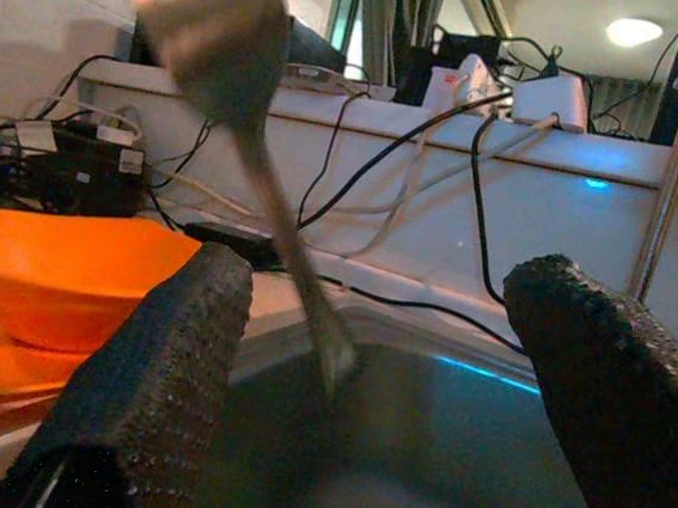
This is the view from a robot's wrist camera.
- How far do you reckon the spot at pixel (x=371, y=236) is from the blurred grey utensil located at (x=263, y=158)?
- 49.0 centimetres.
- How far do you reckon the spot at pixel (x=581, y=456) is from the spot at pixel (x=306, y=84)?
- 57.5 centimetres.
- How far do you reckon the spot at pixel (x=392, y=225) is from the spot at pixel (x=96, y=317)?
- 37.8 centimetres.
